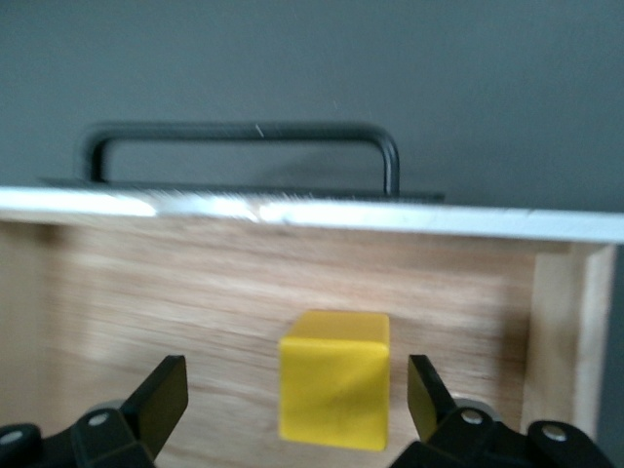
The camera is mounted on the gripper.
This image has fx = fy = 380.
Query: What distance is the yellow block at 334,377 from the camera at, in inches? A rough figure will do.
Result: The camera is 6 inches from the yellow block at 334,377.
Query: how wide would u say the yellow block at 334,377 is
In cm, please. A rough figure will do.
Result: My estimate is 5 centimetres.
